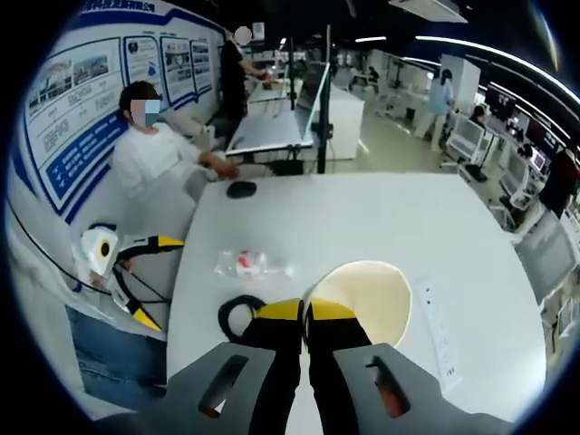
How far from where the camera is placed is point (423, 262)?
1.370 feet

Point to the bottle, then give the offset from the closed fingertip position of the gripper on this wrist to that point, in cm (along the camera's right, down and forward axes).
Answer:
(249, 265), offset (-11.2, 5.1, 23.7)

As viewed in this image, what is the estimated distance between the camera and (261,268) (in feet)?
1.208

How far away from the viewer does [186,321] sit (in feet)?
1.019

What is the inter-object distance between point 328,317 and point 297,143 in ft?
1.709

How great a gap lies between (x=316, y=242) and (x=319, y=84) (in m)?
0.413

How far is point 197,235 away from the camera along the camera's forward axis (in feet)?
1.581

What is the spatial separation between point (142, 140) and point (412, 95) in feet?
15.839

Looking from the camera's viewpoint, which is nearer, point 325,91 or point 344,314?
point 344,314

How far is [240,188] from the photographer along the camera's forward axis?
0.596m

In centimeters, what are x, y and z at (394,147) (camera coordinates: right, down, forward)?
(148.7, -101.9, 264.3)

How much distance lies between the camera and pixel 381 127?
10.789 ft

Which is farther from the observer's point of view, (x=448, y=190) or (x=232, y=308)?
(x=448, y=190)

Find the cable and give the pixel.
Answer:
(233, 314)

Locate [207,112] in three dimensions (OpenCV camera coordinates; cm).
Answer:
(-197.4, -210.3, 333.3)

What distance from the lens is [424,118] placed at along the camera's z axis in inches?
107.37

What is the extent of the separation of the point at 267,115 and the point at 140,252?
2.375 ft

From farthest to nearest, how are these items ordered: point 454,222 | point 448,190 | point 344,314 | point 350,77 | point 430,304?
point 350,77, point 448,190, point 454,222, point 430,304, point 344,314

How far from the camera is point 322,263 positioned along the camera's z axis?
1.412 ft
